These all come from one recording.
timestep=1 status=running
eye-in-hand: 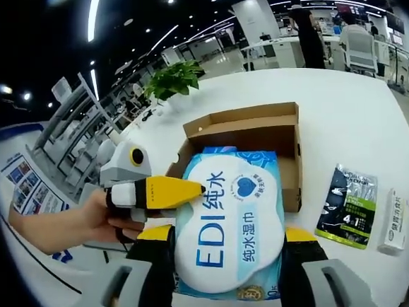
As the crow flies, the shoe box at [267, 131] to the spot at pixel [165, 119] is 81 centimeters.
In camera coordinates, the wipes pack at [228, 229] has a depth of 9 centimeters.
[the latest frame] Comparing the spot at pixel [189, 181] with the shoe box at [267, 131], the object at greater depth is the shoe box at [267, 131].
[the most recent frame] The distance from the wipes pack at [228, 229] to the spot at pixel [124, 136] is 154 centimeters.
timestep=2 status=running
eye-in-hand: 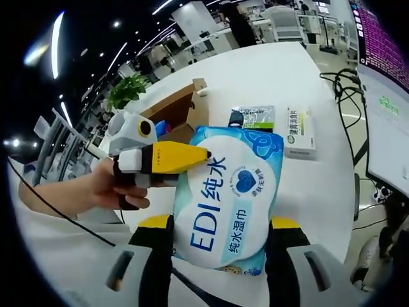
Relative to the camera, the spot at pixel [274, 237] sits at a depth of 7 centimeters.
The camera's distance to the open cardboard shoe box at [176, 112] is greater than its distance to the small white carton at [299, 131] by 21 centimeters.
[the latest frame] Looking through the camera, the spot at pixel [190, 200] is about 10 centimeters away.
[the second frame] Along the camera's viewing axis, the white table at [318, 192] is 18 centimeters out.
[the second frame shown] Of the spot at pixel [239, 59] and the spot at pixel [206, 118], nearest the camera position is the spot at pixel [206, 118].
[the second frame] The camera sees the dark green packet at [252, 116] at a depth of 33 centimeters.
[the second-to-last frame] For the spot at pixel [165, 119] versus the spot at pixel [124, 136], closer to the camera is the spot at pixel [165, 119].
